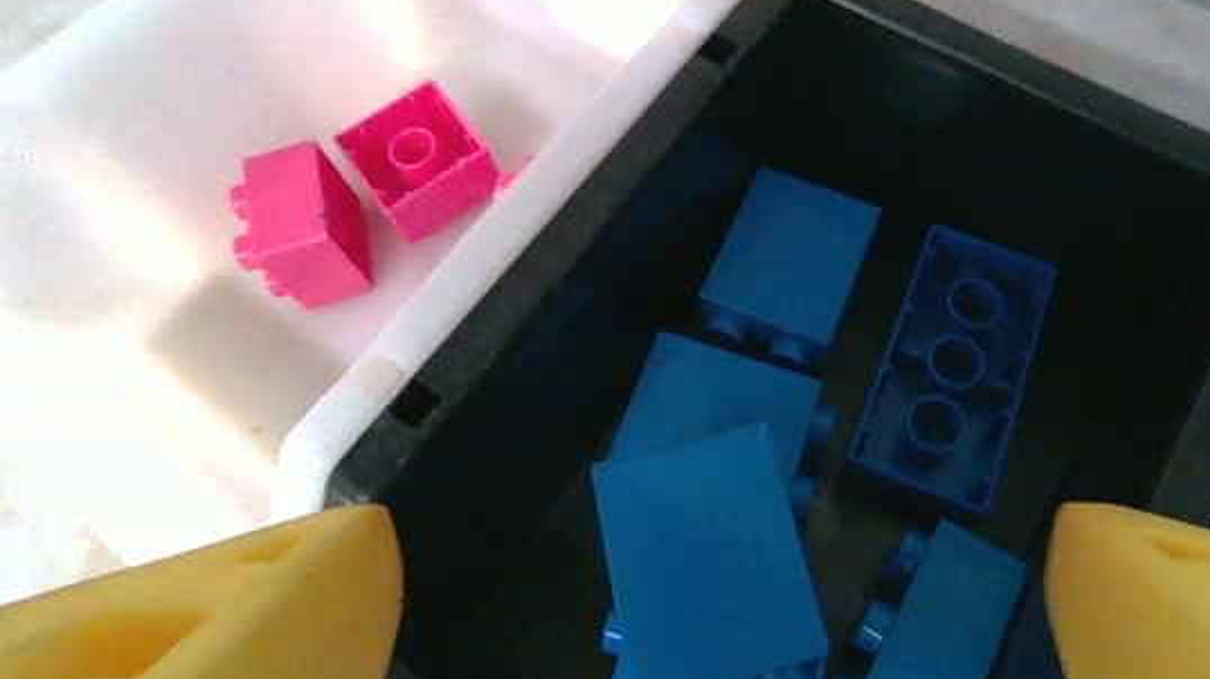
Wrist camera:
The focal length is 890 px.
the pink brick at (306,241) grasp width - 33 mm
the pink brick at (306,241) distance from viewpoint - 215 mm
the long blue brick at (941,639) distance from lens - 165 mm
